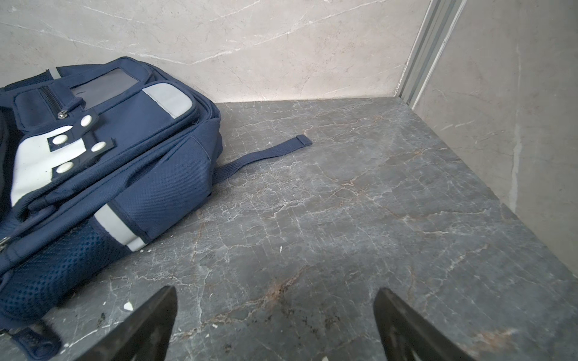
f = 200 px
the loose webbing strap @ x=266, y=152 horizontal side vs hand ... left
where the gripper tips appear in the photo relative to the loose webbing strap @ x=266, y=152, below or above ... below
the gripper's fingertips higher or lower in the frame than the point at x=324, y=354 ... higher
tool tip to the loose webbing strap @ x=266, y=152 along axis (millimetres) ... 217
